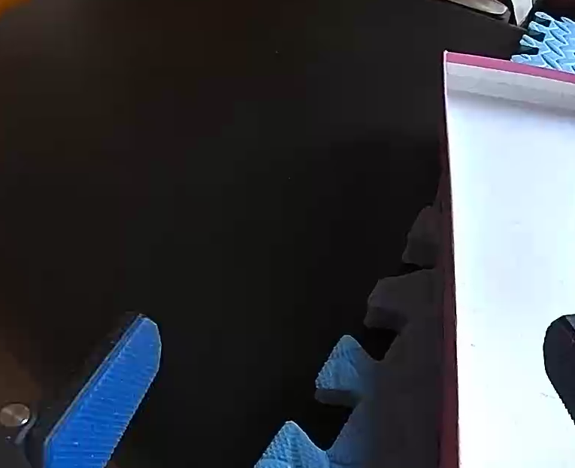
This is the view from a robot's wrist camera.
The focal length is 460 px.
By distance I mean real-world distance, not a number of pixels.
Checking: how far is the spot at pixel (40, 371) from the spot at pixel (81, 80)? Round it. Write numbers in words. twenty-nine centimetres
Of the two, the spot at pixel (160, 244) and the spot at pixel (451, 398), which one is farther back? the spot at pixel (160, 244)
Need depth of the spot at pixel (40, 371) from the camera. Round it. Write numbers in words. twenty-one centimetres
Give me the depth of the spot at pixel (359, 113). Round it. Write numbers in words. thirty-three centimetres
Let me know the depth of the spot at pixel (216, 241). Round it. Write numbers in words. twenty-six centimetres
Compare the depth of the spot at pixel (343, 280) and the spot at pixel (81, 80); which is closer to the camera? the spot at pixel (343, 280)
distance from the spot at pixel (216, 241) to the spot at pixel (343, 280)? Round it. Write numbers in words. seven centimetres
